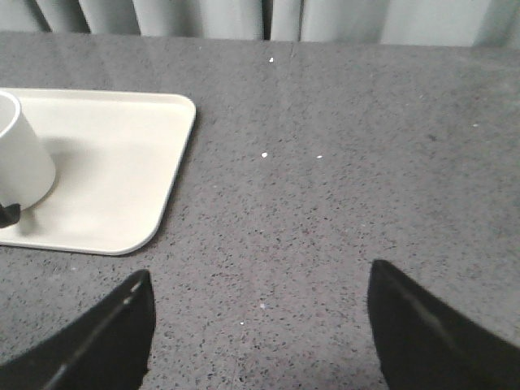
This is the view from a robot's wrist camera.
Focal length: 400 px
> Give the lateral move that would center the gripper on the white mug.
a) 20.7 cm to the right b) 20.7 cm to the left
b
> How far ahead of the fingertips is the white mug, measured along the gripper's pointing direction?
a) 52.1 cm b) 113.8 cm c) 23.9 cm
c
